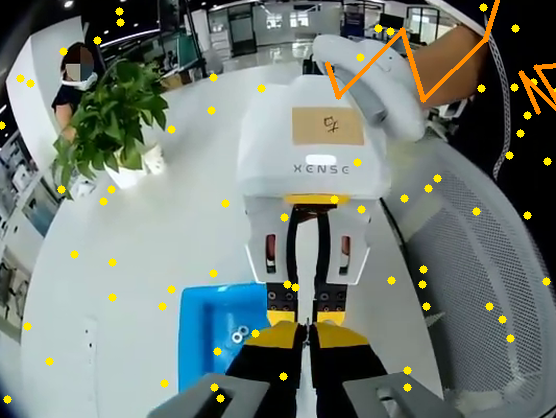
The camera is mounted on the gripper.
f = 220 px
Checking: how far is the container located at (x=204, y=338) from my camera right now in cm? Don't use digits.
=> twenty-six centimetres
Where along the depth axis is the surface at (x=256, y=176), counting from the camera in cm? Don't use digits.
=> eight centimetres
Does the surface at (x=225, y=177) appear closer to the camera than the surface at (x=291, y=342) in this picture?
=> no
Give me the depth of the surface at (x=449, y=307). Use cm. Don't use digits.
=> twenty-two centimetres
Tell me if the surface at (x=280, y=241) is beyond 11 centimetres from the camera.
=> yes
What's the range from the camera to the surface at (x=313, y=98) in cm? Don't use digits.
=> eight centimetres
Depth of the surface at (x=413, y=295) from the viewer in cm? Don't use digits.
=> twenty-five centimetres
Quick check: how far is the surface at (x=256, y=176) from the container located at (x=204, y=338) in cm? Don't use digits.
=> twenty-eight centimetres
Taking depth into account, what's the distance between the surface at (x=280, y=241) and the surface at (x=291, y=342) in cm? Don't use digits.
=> seven centimetres
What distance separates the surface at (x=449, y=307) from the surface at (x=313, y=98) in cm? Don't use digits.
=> thirty-three centimetres
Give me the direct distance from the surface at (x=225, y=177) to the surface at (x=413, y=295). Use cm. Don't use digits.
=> forty-three centimetres
